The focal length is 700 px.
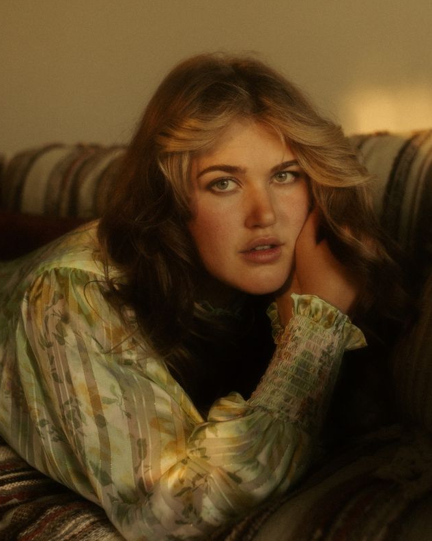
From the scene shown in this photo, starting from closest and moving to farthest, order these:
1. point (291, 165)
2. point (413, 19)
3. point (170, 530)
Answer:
1. point (170, 530)
2. point (291, 165)
3. point (413, 19)

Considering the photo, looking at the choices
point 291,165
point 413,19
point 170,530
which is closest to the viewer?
point 170,530

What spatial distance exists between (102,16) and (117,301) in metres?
1.30

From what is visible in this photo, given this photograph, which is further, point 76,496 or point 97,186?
point 97,186

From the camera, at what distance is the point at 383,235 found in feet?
3.63

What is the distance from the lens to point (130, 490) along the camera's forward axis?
2.96 feet

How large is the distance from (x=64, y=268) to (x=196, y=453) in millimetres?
327

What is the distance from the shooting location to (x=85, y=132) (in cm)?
214

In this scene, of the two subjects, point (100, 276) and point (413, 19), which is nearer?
point (100, 276)

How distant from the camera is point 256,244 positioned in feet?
3.25

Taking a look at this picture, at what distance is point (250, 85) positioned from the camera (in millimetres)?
1011

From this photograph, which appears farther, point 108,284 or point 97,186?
point 97,186

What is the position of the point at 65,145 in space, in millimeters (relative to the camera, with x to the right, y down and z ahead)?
(-402, -333, 1882)

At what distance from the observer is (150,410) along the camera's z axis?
3.03 feet

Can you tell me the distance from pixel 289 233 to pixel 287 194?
59 mm

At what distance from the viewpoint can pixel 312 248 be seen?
3.40ft

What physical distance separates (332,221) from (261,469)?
1.22 ft

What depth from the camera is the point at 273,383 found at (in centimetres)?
94

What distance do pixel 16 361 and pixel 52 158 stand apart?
2.68 ft

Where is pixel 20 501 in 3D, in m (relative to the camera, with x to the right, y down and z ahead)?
(-0.29, 0.34, 1.05)

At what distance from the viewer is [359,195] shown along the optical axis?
3.48 feet

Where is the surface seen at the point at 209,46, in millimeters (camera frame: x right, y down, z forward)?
(-16, -593, 1859)

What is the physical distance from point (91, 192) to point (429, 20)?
0.86 metres
